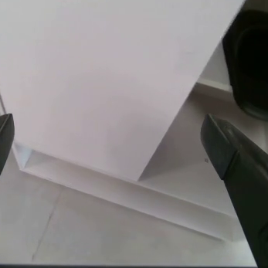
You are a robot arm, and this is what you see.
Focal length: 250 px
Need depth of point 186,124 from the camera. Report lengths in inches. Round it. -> 23 inches
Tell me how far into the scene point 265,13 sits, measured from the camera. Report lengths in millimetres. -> 393 millimetres
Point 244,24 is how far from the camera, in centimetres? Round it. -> 38 centimetres
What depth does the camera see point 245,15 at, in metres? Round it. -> 0.39 metres
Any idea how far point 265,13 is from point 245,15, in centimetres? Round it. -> 3 centimetres
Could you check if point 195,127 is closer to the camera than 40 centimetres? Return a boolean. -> false
